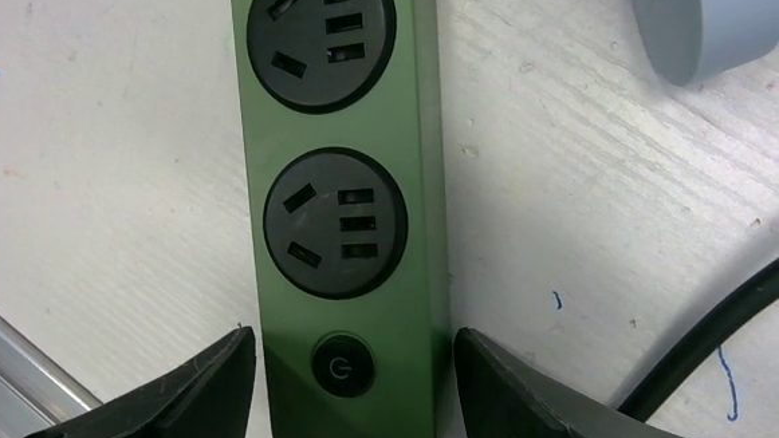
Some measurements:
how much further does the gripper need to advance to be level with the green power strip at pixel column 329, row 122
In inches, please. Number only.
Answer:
0.9
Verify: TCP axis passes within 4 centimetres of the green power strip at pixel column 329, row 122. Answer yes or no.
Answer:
No.
